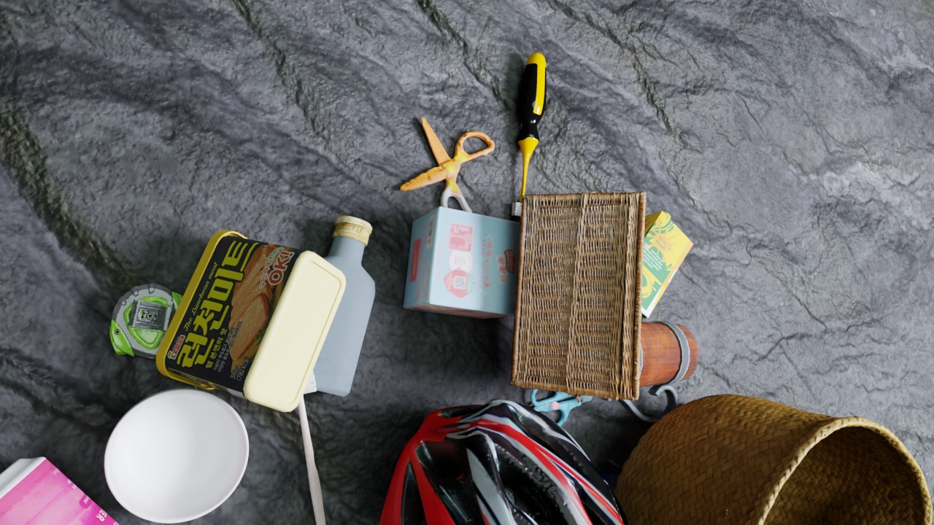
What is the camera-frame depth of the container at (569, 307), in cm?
63.9
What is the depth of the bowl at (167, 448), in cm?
54.7
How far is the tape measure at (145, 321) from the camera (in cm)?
55.8
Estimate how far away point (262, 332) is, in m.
0.52
